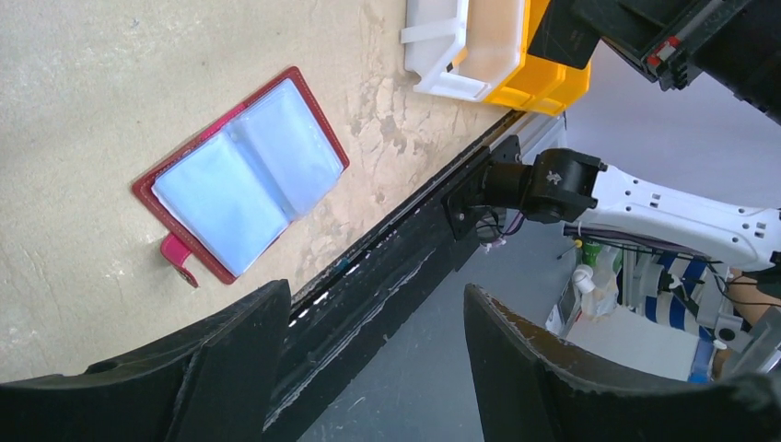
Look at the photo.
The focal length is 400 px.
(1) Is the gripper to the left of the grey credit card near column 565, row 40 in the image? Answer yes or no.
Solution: yes
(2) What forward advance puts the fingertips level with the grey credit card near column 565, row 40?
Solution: About 9.7 in, forward only.
